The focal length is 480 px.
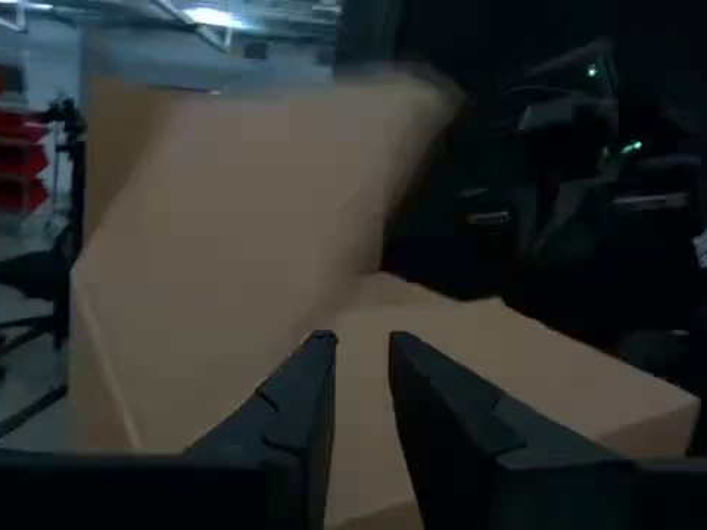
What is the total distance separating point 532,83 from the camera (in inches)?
17.47

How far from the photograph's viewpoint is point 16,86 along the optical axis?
3.26m

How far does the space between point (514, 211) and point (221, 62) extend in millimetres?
3800

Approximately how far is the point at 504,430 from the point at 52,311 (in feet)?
8.33

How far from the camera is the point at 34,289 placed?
1.90m

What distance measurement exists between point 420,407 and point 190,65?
4.19 metres

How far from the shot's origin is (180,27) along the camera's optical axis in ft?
12.06

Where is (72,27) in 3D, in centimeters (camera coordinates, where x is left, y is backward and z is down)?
(225.3, -364.2, -191.2)

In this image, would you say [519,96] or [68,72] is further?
[68,72]

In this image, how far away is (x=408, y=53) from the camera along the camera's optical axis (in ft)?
2.71

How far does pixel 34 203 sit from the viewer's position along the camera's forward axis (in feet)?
10.47

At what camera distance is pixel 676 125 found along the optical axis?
0.40 metres

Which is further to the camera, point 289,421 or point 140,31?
point 140,31

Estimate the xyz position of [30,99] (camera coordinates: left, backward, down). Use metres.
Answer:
(2.415, -3.360, -1.240)

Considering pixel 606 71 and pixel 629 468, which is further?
pixel 606 71

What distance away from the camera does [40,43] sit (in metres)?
3.46

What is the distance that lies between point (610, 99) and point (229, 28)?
3.88 m
